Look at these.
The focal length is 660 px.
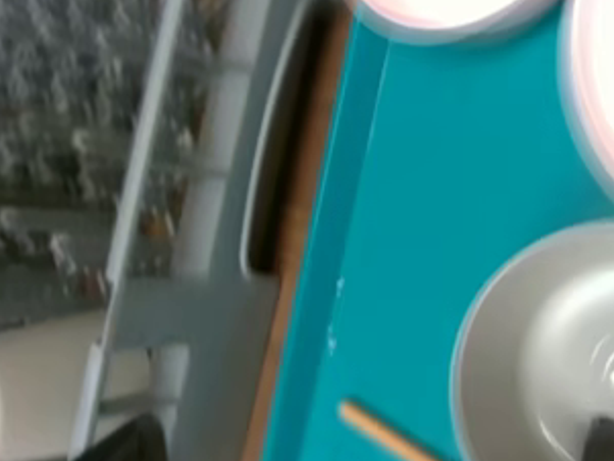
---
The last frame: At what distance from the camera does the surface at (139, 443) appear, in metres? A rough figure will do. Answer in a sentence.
From the look of it, the surface at (139, 443) is 0.09 m from the camera.
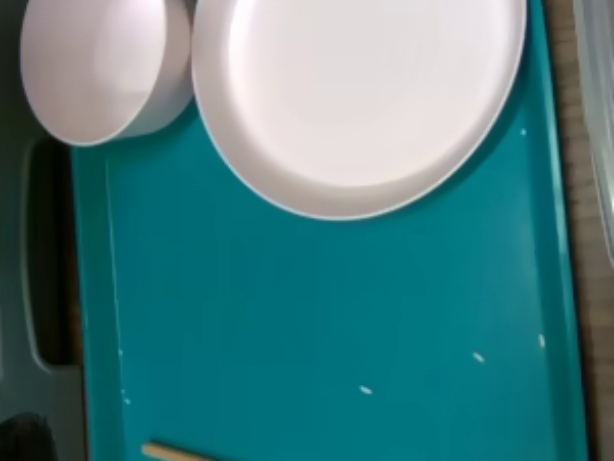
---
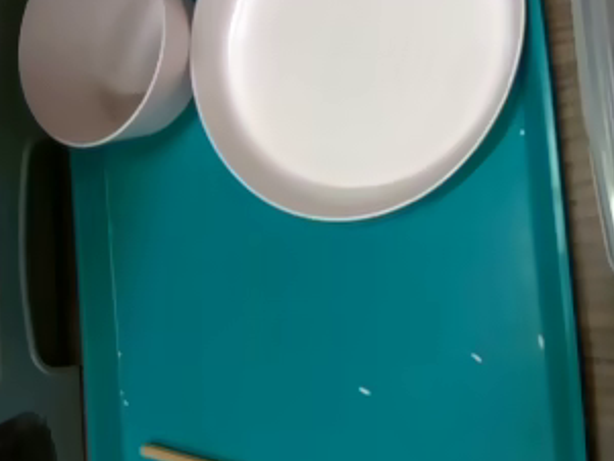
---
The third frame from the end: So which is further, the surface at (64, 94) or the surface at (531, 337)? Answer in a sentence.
For the surface at (64, 94) versus the surface at (531, 337), the deeper object is the surface at (64, 94).
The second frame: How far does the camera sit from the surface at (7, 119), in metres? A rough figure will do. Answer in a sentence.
The picture puts the surface at (7, 119) at a depth of 0.43 m.
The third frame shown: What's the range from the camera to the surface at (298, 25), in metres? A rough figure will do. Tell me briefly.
The depth of the surface at (298, 25) is 0.36 m.
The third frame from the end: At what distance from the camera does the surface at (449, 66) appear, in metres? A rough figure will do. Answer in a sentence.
From where the picture was taken, the surface at (449, 66) is about 0.31 m away.
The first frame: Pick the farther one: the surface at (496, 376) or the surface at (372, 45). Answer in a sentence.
Of the surface at (496, 376) and the surface at (372, 45), the more distant from the viewpoint is the surface at (372, 45).
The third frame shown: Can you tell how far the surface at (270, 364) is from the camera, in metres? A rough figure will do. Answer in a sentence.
Relative to the camera, the surface at (270, 364) sits at a depth of 0.38 m.
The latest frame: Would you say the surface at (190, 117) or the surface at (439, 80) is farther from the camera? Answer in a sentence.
Of the surface at (190, 117) and the surface at (439, 80), the one sitting further away is the surface at (190, 117).
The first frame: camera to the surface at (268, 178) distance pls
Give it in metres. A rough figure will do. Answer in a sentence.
The estimated depth of the surface at (268, 178) from the camera is 0.35 m.
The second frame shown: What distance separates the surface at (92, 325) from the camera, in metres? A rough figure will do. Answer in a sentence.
Seen from the camera, the surface at (92, 325) lies at a depth of 0.44 m.
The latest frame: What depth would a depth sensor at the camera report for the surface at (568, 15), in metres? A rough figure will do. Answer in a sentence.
From where the picture was taken, the surface at (568, 15) is about 0.29 m away.
